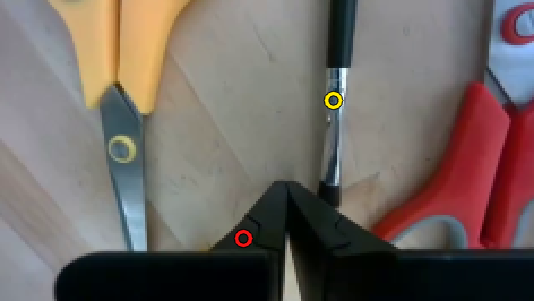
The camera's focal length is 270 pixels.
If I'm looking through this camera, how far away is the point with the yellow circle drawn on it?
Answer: Its depth is about 93 mm.
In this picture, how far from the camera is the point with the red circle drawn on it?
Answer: Roughly 63 mm from the viewpoint.
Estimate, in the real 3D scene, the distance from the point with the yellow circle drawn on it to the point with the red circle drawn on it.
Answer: Approximately 56 mm.
